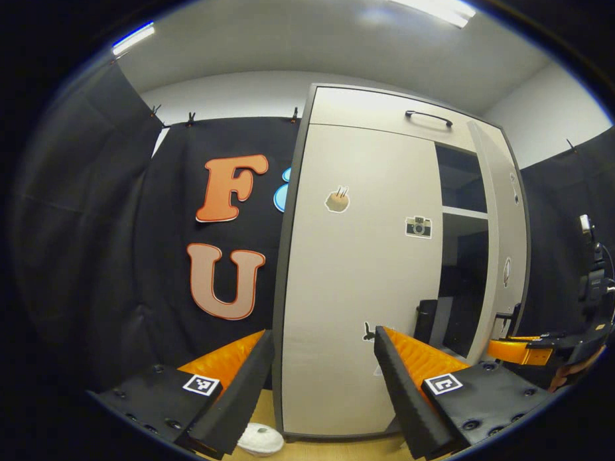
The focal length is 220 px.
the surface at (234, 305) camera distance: 717mm
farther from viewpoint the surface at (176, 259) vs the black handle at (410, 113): the surface at (176, 259)
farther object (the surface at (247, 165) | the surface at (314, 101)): the surface at (247, 165)
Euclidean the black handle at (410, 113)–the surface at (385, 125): 77mm
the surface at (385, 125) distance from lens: 355mm
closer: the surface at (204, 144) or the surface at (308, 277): the surface at (308, 277)
